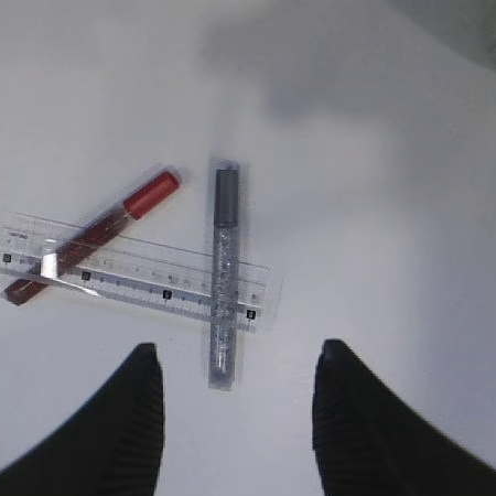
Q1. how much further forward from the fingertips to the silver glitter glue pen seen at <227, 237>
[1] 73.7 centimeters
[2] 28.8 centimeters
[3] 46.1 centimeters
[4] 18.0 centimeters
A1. 4

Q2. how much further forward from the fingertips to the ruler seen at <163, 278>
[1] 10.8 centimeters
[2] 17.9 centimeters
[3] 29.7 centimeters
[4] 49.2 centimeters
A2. 2

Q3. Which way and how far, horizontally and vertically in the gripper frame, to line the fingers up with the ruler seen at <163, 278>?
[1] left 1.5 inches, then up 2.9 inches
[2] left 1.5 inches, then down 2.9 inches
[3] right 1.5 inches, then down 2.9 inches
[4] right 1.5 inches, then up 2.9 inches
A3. 2

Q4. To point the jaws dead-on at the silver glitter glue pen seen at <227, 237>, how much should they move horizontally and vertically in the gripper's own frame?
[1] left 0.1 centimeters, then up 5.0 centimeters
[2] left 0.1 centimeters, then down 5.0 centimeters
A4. 2

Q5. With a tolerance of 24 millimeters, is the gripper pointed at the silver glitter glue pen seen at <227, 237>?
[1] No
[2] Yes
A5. 1

